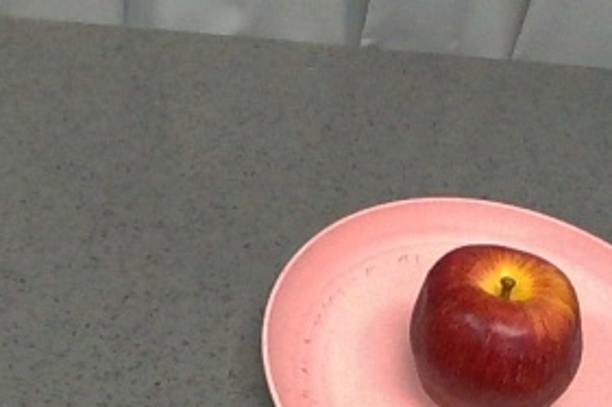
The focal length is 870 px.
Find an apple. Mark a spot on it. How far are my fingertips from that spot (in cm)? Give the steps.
Where the fingertips would meet: pixel (339, 275), depth: about 10.2 cm
Apple: pixel (497, 312), depth: about 37.5 cm
Forward = object depth - fingertip depth = 37.5 - 10.2 = 27.3 cm
Right of the fingertips: about 9.6 cm
Down from the fingertips: about 6.6 cm
Straight-line distance = sqrt(forward^2 + right^2 + down^2) = sqrt(27.3^2 + 9.6^2 + 6.6^2) = 29.7 cm
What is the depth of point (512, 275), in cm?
39.2
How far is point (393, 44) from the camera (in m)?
0.736
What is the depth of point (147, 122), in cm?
62.3
